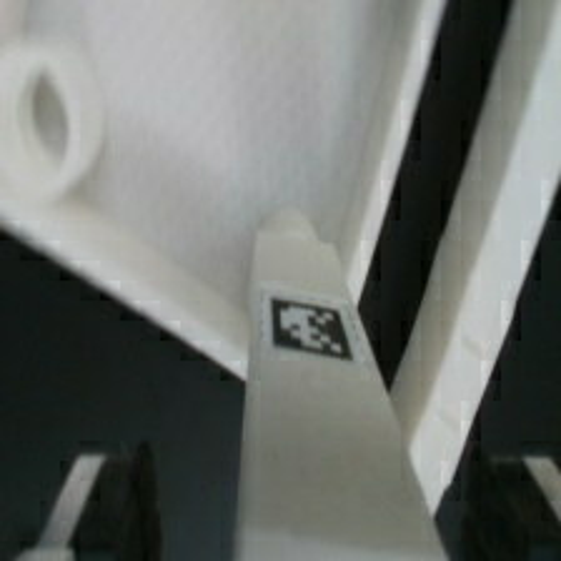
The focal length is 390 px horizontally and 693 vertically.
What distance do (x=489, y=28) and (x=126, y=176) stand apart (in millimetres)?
160

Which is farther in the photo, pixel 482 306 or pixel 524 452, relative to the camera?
pixel 524 452

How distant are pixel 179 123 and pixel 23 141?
2.28 inches

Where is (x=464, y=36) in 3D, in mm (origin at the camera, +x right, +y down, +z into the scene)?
(77, -58, 170)

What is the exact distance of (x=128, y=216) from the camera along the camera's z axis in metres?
0.175

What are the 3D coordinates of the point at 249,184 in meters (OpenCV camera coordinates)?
(-0.016, -0.023, 0.175)

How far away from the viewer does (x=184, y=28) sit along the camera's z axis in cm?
16.3

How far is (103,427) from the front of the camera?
0.196 metres

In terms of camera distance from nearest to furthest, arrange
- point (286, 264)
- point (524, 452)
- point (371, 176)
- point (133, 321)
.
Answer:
point (286, 264) < point (371, 176) < point (133, 321) < point (524, 452)

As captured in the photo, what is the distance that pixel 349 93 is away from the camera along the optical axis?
0.170m

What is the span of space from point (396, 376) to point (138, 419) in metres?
0.128

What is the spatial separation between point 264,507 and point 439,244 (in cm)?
14.8

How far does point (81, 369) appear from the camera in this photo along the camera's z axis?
190 millimetres

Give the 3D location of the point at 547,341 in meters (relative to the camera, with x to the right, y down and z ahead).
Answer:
(0.131, 0.018, 0.198)

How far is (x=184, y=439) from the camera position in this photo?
0.199 metres

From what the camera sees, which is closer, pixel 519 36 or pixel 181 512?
pixel 519 36

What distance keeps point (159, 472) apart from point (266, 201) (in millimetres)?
97

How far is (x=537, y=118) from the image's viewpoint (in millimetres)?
149

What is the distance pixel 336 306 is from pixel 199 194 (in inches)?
3.26

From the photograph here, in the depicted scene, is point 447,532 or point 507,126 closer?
point 507,126

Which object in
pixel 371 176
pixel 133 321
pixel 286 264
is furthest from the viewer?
pixel 133 321

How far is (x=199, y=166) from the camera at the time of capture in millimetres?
173

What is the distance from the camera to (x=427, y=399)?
169mm
